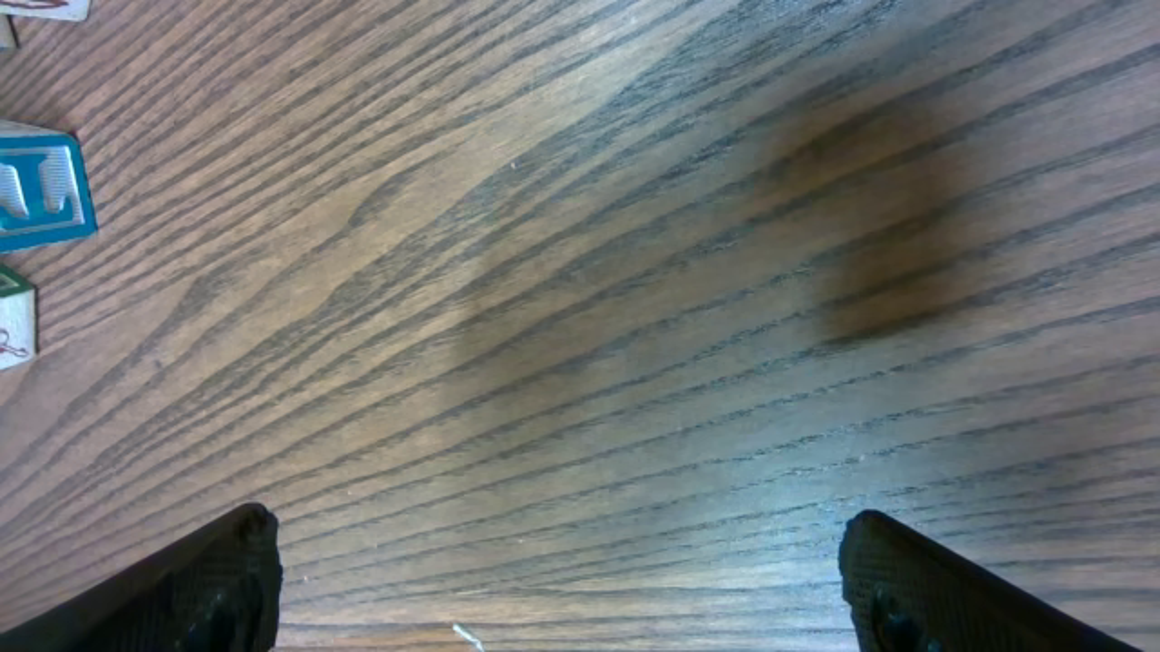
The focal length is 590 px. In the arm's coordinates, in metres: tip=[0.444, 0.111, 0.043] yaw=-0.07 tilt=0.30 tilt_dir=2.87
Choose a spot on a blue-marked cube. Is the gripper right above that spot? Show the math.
Blue-marked cube: pixel (46, 201)
Going straight down, the gripper lands at: (636, 400)
Offset right in the image ≈ -0.166 m
Offset up in the image ≈ 0.039 m
Image right, in the arm's axes = (cos(yaw), sin(yaw)) = (cos(-0.07), sin(-0.07)) = (0.998, -0.070)
Image up, in the arm's axes = (-sin(yaw), cos(yaw)) = (0.070, 0.998)
Move = offset right * image right + offset up * image up = -0.166 * (0.998, -0.070) + 0.039 * (0.070, 0.998) = (-0.163, 0.051) m
Goal = tip + move = (0.444, 0.111) + (-0.163, 0.051) = (0.281, 0.162) m
Length of the move = sqrt((-0.163)^2 + 0.051^2) = 0.171 m
Lined up (within 0.02 m)? 0.171 >= 0.02, so no
